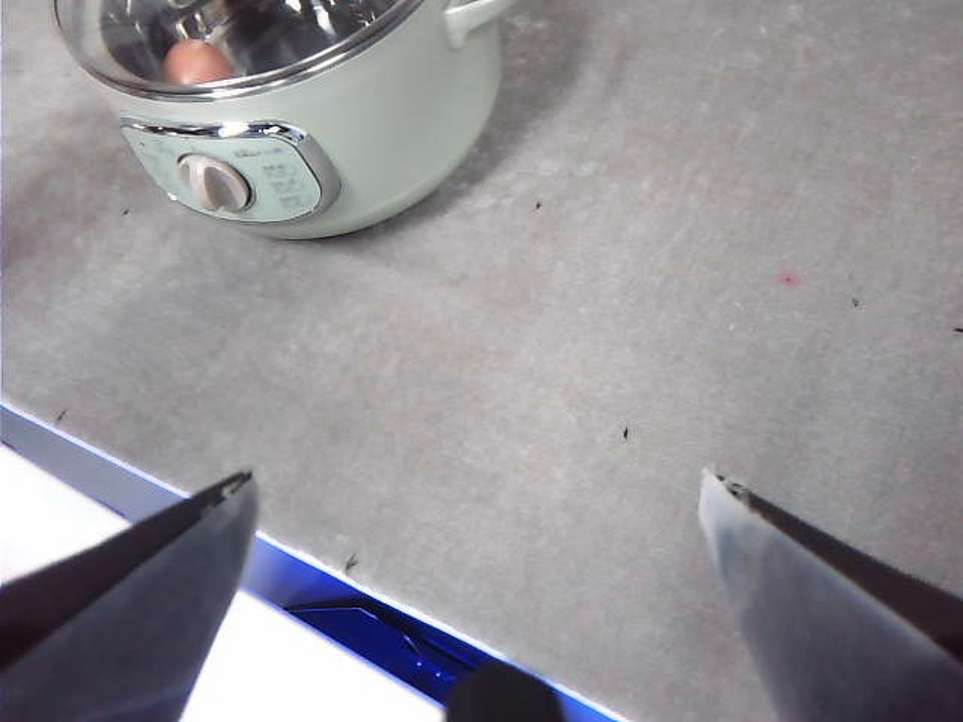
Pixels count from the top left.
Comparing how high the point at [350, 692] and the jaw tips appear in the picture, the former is lower.
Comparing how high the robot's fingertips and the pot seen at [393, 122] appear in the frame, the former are lower.
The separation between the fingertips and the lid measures 431 millimeters.
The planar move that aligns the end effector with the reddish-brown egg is 182 millimeters to the left and 91 millimeters up.
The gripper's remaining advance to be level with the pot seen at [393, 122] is 275 millimeters.
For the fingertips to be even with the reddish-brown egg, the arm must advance 337 millimeters.
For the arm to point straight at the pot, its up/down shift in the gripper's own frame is 59 millimeters up.
